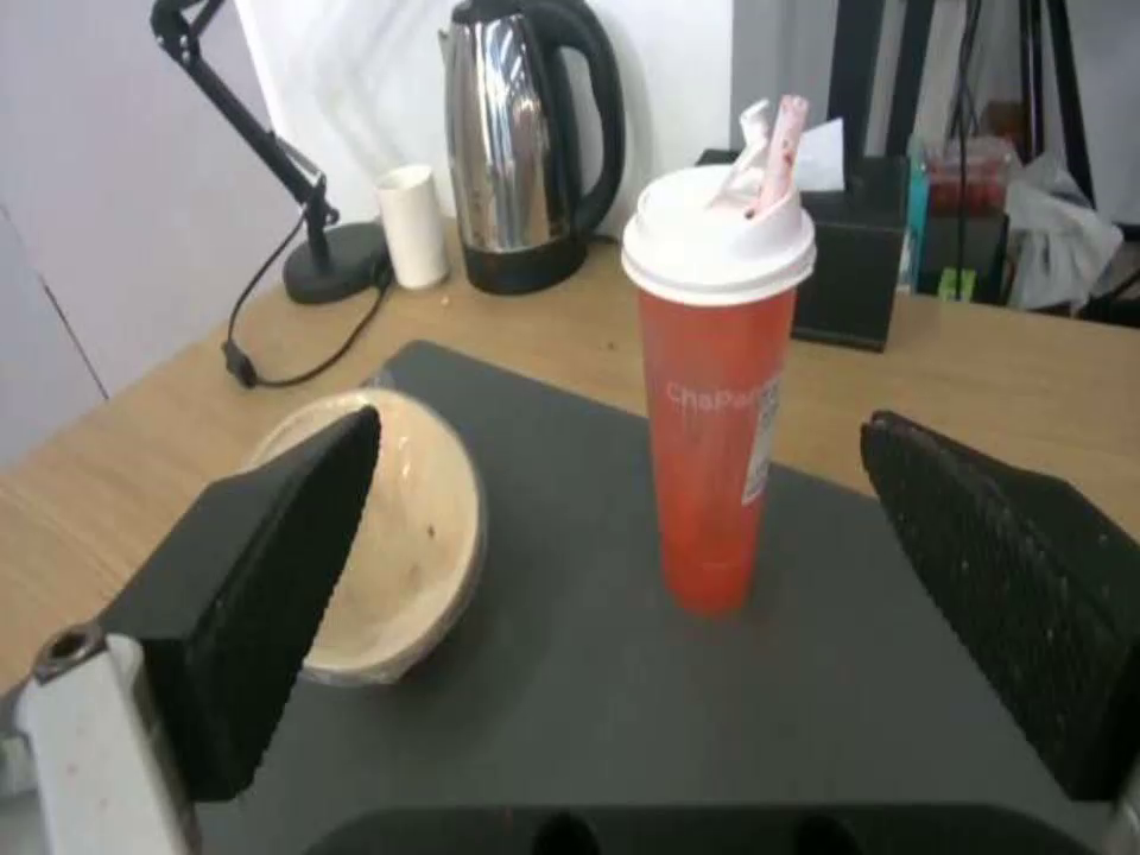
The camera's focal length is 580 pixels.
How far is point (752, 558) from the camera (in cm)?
34.5
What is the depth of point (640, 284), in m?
0.265
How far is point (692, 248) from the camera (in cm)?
24.9
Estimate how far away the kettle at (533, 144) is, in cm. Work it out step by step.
Real span ~ 19.2 cm
Edge pixels: (448, 149), (623, 139)
Apparent span = sqrt((623 - 448)**2 + (149 - 139)**2) = 175 px
Depth = focal length * real span / apparent span = 580 * 19.2 / 175 = 63.6 cm
